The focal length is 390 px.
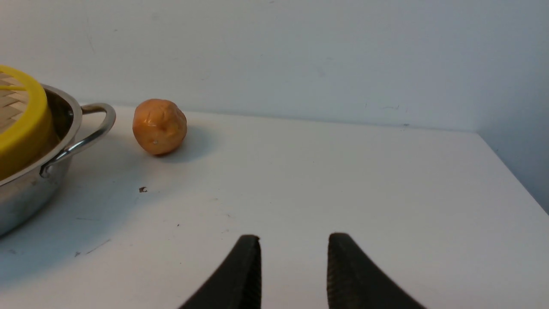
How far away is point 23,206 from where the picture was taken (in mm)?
330

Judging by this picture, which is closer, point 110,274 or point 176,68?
point 110,274

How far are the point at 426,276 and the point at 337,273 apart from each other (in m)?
0.270

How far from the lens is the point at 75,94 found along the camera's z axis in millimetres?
597

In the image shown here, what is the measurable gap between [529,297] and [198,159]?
14.32 inches

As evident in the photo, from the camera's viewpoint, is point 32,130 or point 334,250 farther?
point 32,130

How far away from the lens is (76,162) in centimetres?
44.9

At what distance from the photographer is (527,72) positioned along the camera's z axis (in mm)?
533

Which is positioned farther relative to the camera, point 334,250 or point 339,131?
point 339,131

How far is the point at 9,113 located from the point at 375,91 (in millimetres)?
440

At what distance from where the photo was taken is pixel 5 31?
1.808 ft

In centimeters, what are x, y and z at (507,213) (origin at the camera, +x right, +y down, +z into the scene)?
(24.5, 5.7, 42.7)

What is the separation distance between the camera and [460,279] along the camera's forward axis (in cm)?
34.3

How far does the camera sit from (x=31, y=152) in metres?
0.344

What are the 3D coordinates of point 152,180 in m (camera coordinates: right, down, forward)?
(-0.144, 0.020, 0.431)

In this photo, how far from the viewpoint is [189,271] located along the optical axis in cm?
32.8

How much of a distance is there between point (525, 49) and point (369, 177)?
10.87 inches

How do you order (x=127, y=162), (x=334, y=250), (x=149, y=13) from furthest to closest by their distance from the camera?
1. (x=149, y=13)
2. (x=127, y=162)
3. (x=334, y=250)

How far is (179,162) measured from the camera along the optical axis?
0.464 metres

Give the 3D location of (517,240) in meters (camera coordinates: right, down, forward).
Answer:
(0.234, 0.079, 0.391)

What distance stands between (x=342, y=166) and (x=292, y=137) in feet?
0.298

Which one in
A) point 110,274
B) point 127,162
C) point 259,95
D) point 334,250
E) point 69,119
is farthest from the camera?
point 259,95

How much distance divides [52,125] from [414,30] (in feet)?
1.446
